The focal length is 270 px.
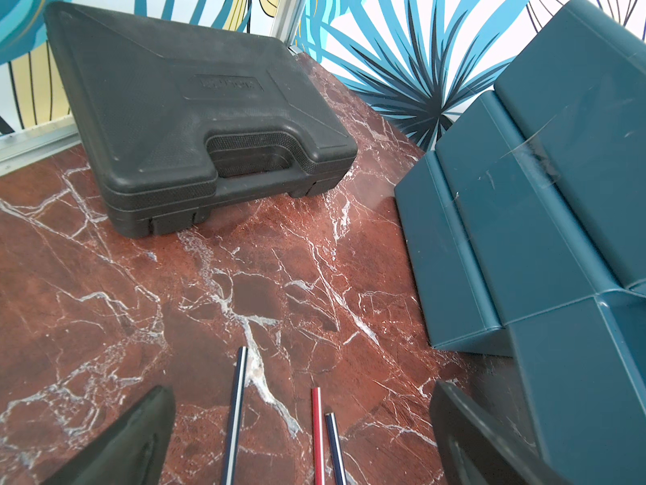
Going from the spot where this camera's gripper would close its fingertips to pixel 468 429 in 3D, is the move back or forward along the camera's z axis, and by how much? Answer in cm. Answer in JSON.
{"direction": "back", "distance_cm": 1.7}

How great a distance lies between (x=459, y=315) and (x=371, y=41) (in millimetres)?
449

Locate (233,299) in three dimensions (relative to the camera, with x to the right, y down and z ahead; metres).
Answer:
(-0.073, 0.043, 0.217)

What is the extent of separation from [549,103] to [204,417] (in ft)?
1.07

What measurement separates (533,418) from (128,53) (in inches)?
15.32

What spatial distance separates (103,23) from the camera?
0.681 feet

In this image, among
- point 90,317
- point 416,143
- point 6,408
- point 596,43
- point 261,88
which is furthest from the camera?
point 416,143

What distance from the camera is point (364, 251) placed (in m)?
0.31

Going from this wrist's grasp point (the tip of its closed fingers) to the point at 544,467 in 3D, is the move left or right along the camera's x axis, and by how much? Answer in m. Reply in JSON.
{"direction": "right", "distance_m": 0.057}

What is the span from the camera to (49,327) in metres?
0.15

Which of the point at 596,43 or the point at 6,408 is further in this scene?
the point at 596,43

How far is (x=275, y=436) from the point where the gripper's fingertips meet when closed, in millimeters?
121

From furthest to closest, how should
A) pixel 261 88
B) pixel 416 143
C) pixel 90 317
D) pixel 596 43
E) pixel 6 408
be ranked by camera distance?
1. pixel 416 143
2. pixel 261 88
3. pixel 596 43
4. pixel 90 317
5. pixel 6 408

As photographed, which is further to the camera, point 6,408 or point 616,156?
point 616,156

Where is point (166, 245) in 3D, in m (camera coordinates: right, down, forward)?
(-0.128, 0.003, 0.211)

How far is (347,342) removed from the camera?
9.71 inches

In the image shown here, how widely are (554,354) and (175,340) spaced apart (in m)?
0.26

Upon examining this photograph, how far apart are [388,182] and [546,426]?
295mm

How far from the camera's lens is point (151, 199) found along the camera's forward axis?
17.3 cm

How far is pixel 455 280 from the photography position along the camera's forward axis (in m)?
0.27

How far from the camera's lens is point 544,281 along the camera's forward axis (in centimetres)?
20.6

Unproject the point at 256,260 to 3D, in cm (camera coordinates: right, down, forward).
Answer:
(-6.1, 1.6, 24.3)

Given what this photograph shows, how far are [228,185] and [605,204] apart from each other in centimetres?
25.6

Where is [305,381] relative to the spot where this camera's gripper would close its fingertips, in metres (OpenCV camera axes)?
(-0.007, 0.052, 0.118)

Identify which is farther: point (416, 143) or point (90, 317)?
point (416, 143)

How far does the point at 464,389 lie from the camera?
0.934ft

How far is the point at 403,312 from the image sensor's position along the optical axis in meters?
0.30
